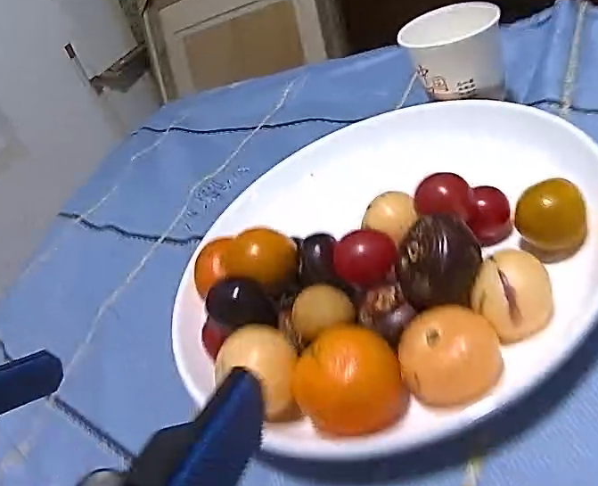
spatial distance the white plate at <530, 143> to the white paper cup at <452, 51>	8 centimeters
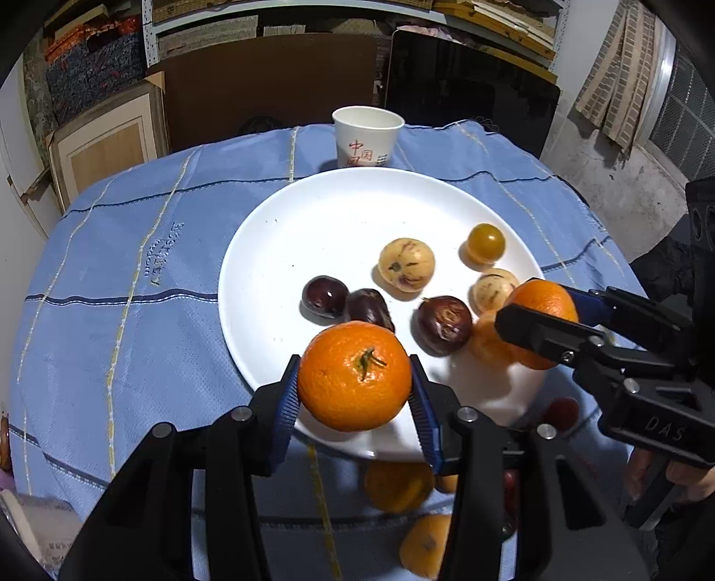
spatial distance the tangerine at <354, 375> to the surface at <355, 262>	14 centimeters
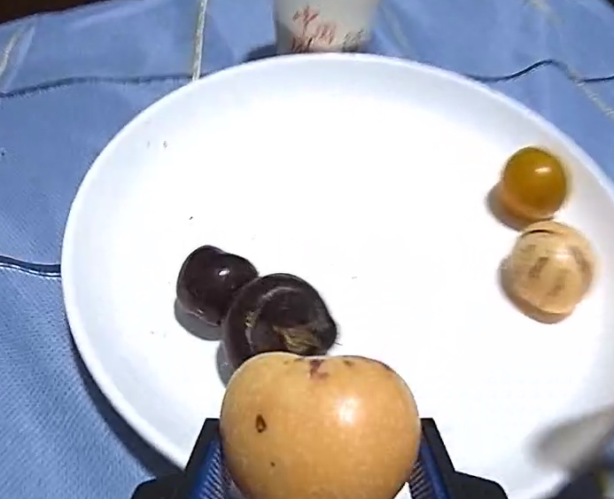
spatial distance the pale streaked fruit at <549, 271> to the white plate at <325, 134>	14 centimeters
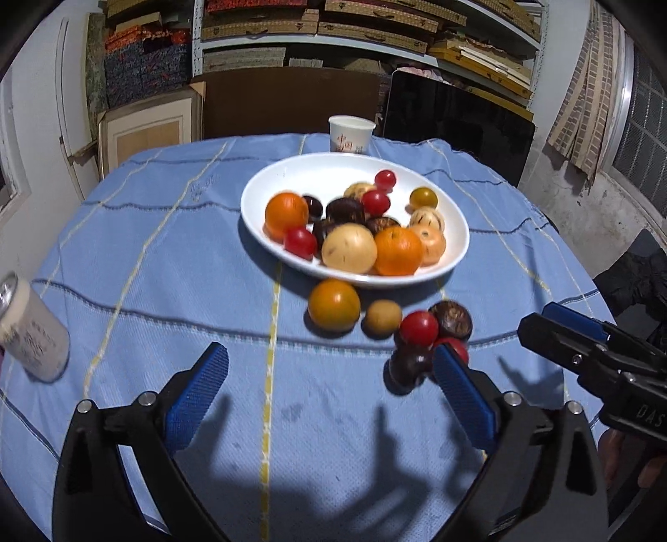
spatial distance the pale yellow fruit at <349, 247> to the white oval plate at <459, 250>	12 centimeters
